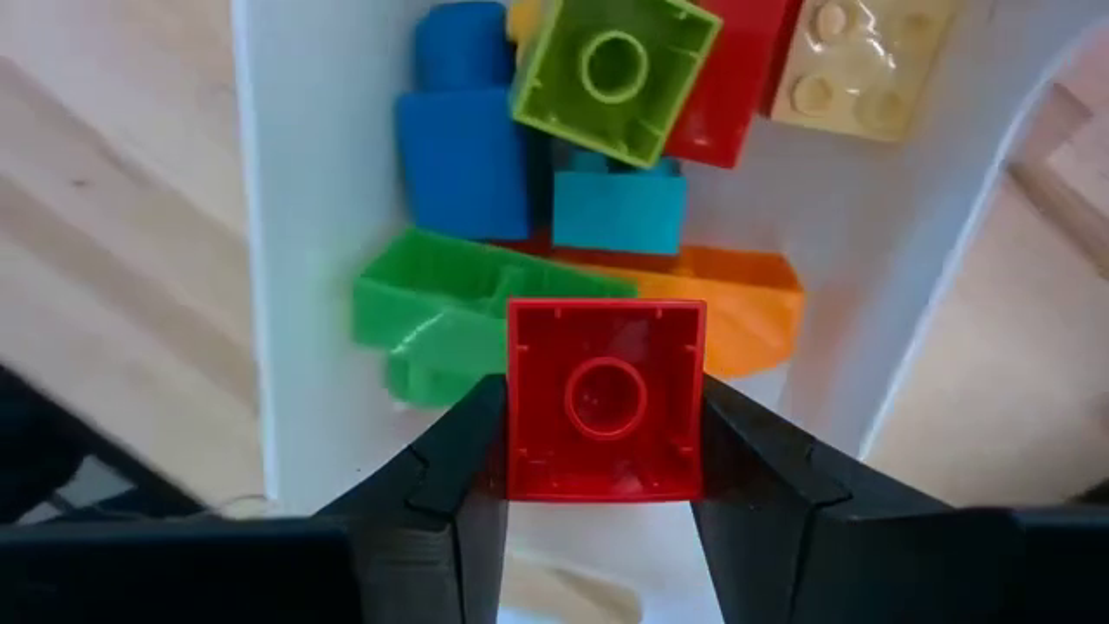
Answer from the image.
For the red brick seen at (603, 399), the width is 31 millimeters.
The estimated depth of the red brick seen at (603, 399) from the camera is 93 millimeters.
